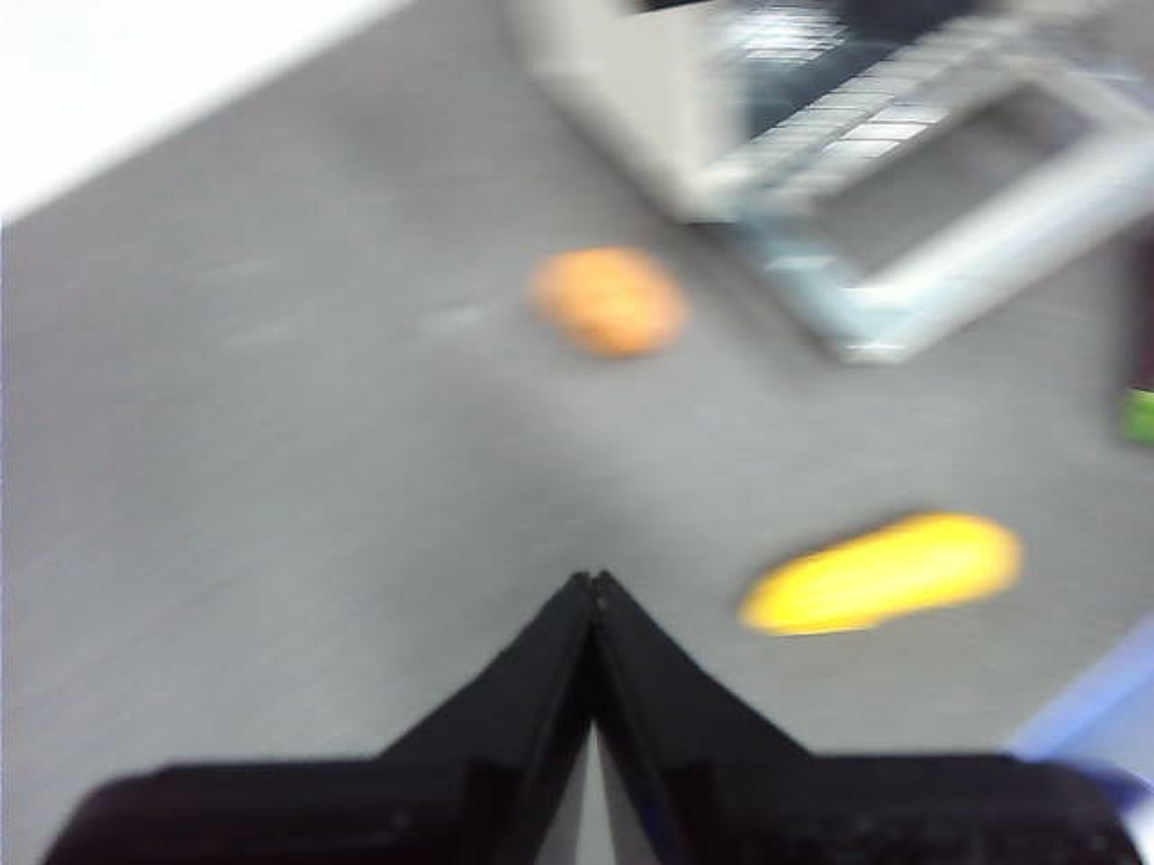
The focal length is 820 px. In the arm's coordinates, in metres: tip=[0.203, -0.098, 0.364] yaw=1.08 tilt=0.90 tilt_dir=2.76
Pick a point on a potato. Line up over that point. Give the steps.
Potato: pixel (610, 300)
Where the gripper would land: (696, 838)
Error right in the image ≈ -0.029 m
Error up in the image ≈ 0.307 m
Image right, in the arm's axes = (cos(yaw), sin(yaw)) = (cos(1.08), sin(1.08)) = (0.471, 0.882)
Image up, in the arm's axes = (-sin(yaw), cos(yaw)) = (-0.882, 0.471)
Move = error right × image right + error up × image up = -0.029 × (0.471, 0.882) + 0.307 × (-0.882, 0.471) = (-0.284, 0.119) m
Goal = tip + move = (0.203, -0.098) + (-0.284, 0.119) = (-0.081, 0.021) m
Distance to move = √((-0.284)² + 0.119²) = 0.308 m
Lined up to begin with (within 0.02 m)? 0.308 ≥ 0.02, so no
